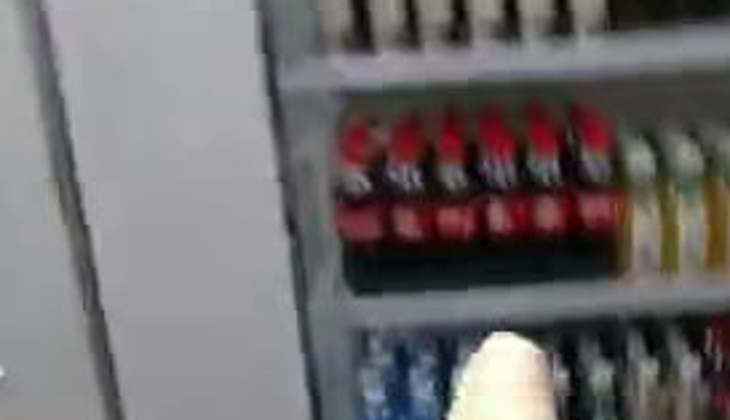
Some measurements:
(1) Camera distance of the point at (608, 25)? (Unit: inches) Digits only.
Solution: 50.7
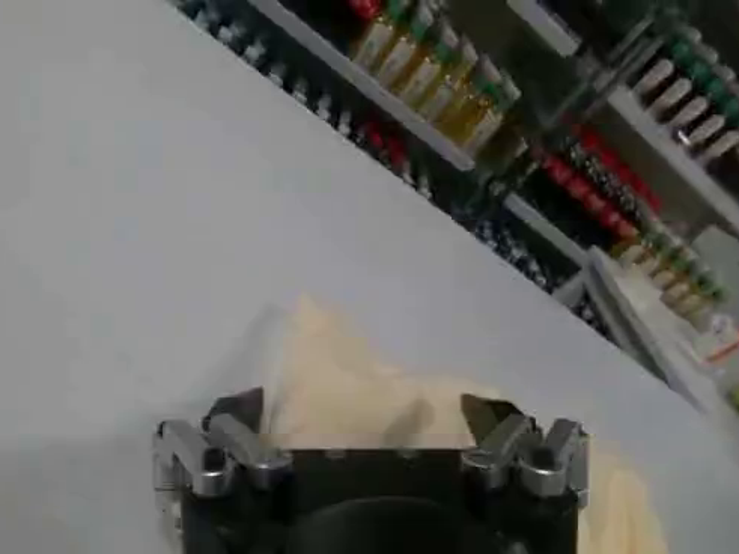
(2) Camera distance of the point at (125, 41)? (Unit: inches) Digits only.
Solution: 14.4
